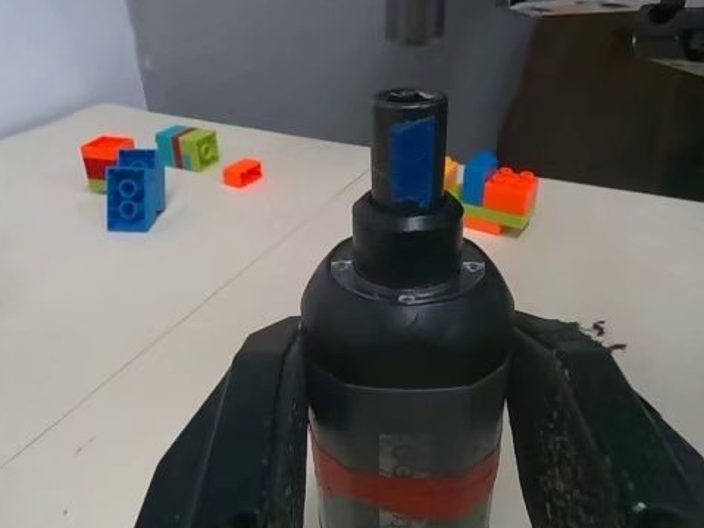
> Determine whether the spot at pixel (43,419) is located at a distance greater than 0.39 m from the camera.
no
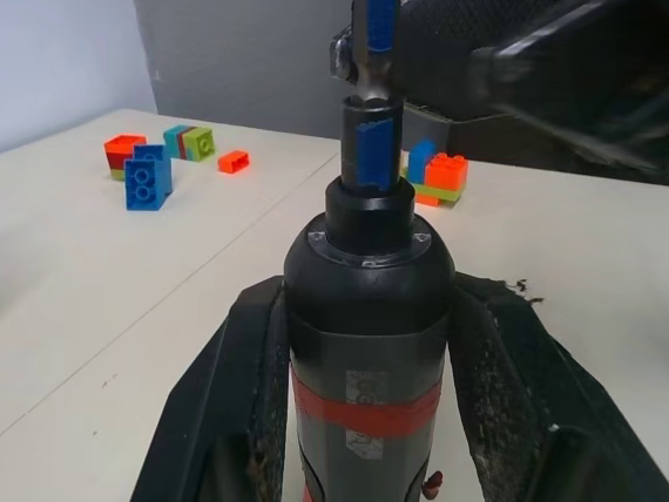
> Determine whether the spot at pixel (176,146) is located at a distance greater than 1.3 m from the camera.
no
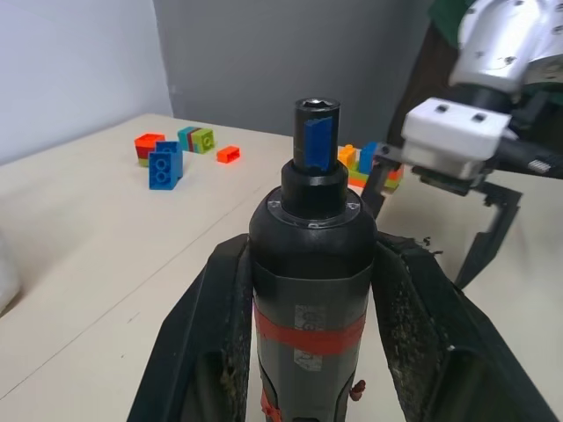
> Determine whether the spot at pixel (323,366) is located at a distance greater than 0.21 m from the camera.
no
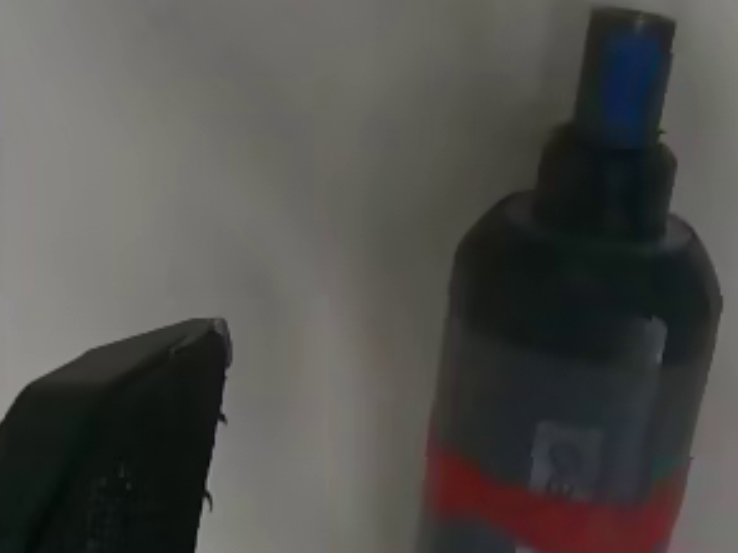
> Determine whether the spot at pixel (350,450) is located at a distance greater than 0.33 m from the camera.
no
